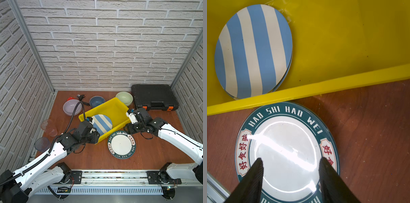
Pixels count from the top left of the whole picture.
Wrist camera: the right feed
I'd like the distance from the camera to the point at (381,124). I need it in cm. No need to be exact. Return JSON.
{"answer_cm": 22}
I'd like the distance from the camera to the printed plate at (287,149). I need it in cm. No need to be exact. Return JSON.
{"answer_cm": 23}
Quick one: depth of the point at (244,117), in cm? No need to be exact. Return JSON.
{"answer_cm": 26}
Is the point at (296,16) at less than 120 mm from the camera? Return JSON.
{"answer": false}
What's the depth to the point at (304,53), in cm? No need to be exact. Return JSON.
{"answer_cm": 24}
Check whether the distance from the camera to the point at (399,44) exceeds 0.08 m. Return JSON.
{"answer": true}
